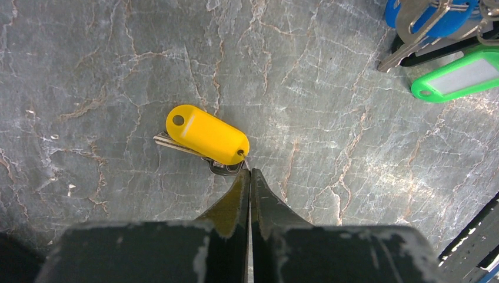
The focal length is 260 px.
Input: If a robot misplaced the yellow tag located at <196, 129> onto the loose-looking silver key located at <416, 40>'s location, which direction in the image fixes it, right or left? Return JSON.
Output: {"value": "left"}
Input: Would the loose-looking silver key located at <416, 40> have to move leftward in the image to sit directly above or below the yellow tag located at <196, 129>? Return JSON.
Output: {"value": "yes"}
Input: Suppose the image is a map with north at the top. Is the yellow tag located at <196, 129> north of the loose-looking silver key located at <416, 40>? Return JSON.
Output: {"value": "no"}
